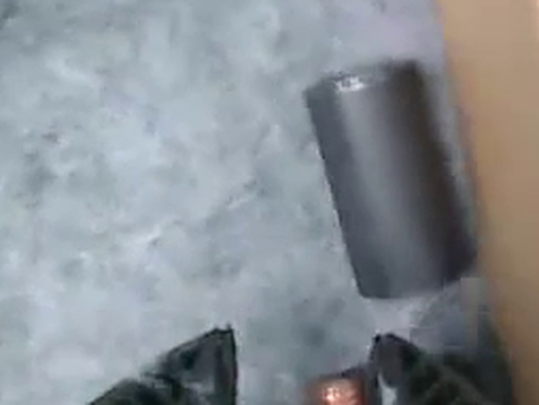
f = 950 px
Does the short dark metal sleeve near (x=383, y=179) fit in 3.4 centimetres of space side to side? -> Yes
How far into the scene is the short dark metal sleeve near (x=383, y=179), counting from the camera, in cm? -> ~14.9 centimetres
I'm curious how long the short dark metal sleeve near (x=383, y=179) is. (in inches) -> ~1.5 inches
